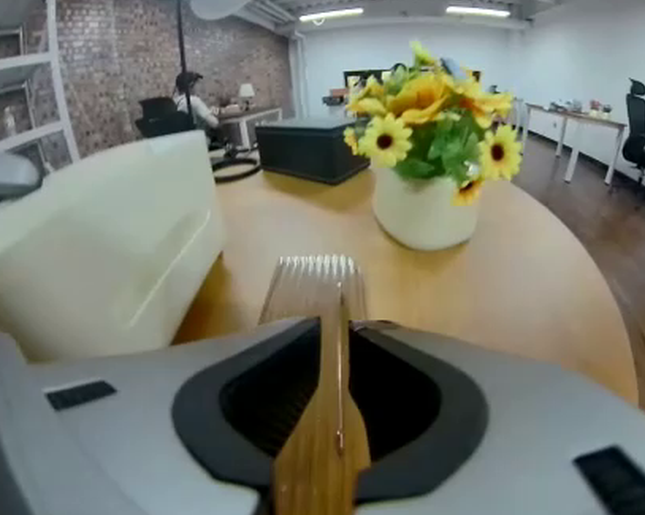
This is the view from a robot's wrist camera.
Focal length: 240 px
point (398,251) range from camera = 25.4 cm
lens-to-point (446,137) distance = 15.7 cm
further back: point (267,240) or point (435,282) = point (267,240)
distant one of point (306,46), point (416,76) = point (306,46)
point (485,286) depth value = 19.9 cm
